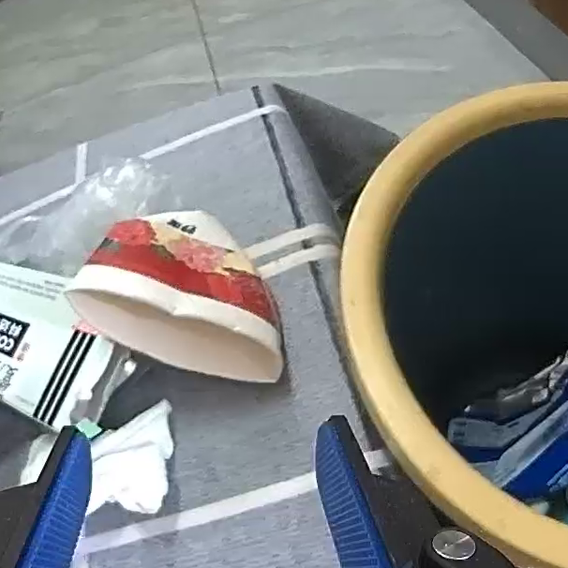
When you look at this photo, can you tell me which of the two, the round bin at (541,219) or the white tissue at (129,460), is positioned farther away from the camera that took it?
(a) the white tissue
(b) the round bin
(b) the round bin
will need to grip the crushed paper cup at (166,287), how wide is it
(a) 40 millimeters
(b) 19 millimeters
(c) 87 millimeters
(c) 87 millimeters
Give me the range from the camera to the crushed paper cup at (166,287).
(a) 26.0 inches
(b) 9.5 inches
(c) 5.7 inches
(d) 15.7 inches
(b) 9.5 inches
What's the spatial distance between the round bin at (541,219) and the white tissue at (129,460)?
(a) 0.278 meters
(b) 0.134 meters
(a) 0.278 meters
